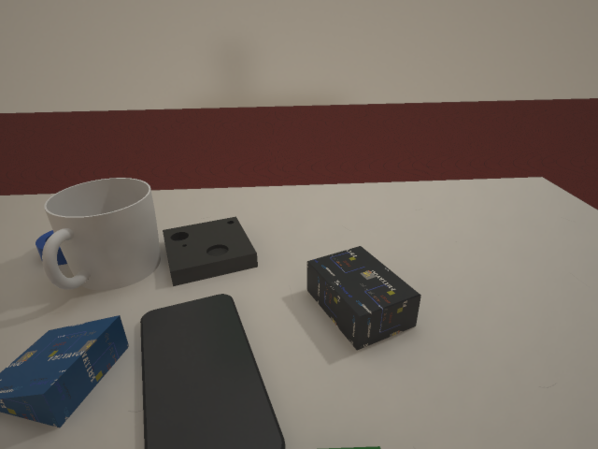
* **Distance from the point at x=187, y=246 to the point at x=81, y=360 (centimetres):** 16 centimeters
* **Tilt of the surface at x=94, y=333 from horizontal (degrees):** 21°
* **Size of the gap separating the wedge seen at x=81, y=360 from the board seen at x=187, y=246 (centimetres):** 8 centimeters
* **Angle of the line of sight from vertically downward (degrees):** 62°
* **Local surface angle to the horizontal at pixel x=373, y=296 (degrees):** 0°
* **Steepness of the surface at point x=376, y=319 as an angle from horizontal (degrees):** 90°
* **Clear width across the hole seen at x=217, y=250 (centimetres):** 2 centimeters
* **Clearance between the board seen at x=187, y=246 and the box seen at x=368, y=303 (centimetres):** 6 centimeters
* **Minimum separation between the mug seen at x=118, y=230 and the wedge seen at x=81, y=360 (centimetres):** 3 centimeters
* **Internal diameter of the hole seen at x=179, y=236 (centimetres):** 2 centimeters
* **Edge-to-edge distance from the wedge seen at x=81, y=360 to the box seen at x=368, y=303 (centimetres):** 15 centimeters
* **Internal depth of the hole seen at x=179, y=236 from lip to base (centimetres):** 1 centimeter
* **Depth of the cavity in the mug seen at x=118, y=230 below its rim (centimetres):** 7 centimeters
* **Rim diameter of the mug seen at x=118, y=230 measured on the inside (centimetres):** 9 centimeters
